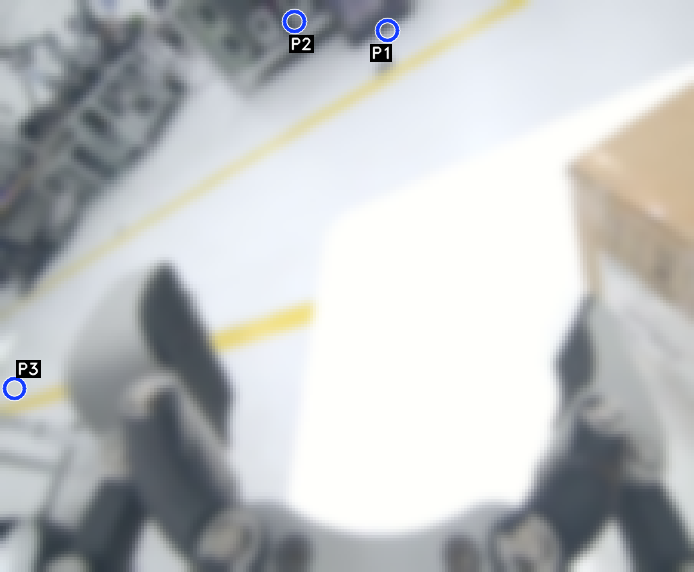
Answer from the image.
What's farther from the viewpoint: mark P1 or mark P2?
mark P2
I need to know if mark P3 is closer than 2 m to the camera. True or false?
false
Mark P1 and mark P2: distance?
0.85 m
